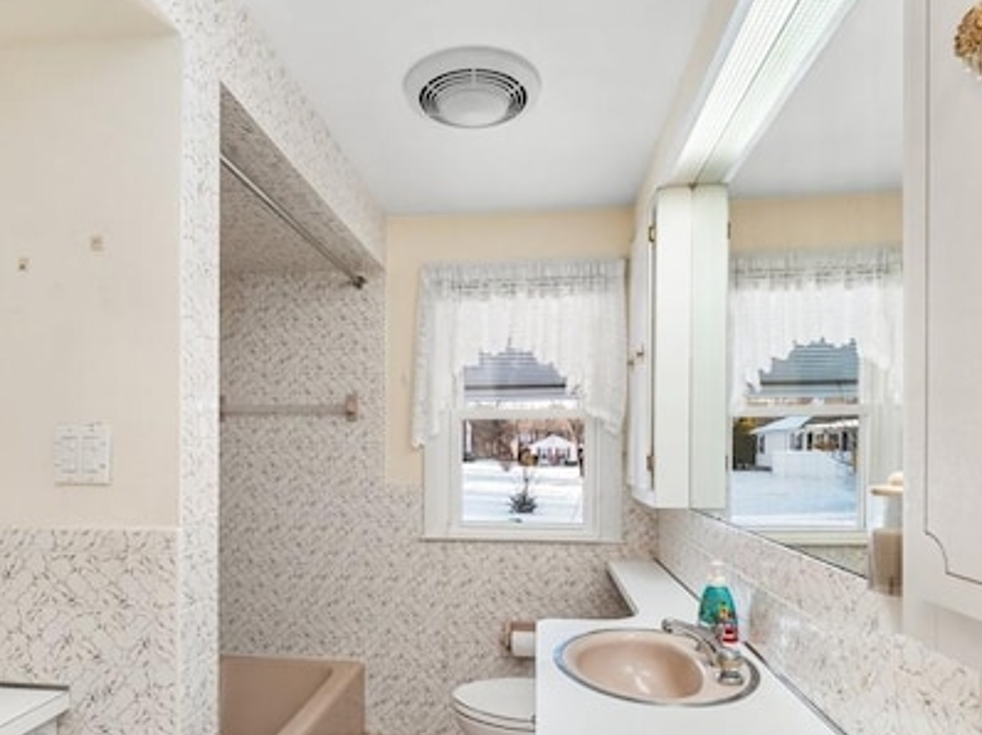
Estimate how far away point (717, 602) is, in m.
1.696
